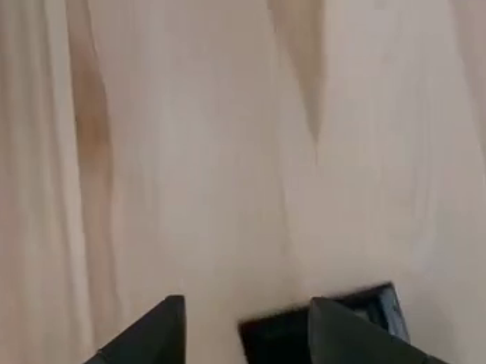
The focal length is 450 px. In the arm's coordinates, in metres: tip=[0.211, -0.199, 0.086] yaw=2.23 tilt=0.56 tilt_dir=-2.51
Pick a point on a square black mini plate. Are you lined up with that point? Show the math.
Square black mini plate: at (286, 363)
Going straight down, the gripper lands at: (234, 330)
Offset right in the picture ≈ 0.021 m
Offset up in the picture ≈ -0.014 m
Picture right, in the arm's axes = (cos(yaw), sin(yaw)) = (cos(2.23), sin(2.23)) = (-0.612, 0.790)
Picture up, in the arm's axes = (-sin(yaw), cos(yaw)) = (-0.790, -0.612)
Move = offset right * picture right + offset up * picture up = 0.021 * (-0.612, 0.790) + (-0.014) * (-0.790, -0.612) = (-0.002, 0.025) m
Goal = tip + move = (0.211, -0.199) + (-0.002, 0.025) = (0.209, -0.174) m
Distance to move = sqrt((-0.002)^2 + 0.025^2) = 0.025 m
Lined up (within 0.02 m)? 0.025 >= 0.02, so no
